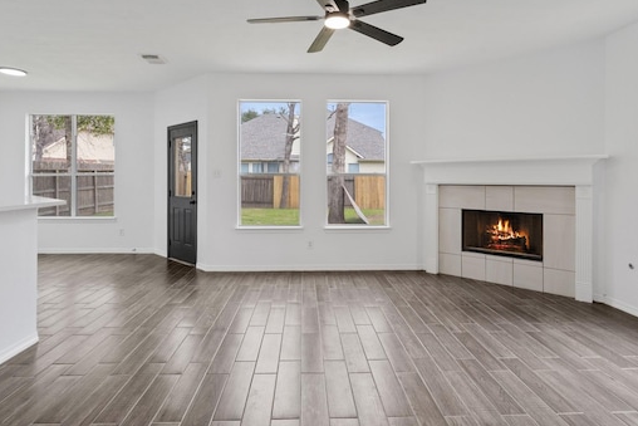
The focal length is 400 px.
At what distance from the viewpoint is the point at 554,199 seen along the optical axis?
4.53 meters

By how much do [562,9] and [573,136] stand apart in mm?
1519

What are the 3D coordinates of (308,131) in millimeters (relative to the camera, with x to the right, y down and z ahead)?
(-150, -1138, 5488)

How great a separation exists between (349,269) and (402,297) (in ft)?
4.37

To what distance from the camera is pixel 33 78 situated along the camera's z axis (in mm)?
5715

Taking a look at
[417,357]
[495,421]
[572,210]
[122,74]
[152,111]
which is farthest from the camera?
[152,111]

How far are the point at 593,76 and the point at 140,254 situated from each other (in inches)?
268

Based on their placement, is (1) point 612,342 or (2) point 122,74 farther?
(2) point 122,74

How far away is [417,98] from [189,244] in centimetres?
396

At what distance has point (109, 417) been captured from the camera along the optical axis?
2165 mm

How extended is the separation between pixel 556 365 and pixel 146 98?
263 inches

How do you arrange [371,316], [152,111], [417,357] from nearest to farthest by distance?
1. [417,357]
2. [371,316]
3. [152,111]

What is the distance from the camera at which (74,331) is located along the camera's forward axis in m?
3.35

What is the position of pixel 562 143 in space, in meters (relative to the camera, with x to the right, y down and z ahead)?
(2.74, -0.78, 4.49)

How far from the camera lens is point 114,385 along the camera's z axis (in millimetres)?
2502

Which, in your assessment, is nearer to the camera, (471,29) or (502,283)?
(471,29)

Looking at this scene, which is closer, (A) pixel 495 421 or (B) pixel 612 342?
(A) pixel 495 421

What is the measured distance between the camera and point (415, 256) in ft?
18.5

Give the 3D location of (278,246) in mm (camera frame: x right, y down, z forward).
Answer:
(-569, 462, 5567)

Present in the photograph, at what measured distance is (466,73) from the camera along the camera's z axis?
16.9 feet

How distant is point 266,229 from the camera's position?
5537 millimetres

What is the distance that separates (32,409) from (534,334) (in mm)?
3504

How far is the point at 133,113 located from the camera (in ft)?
21.9
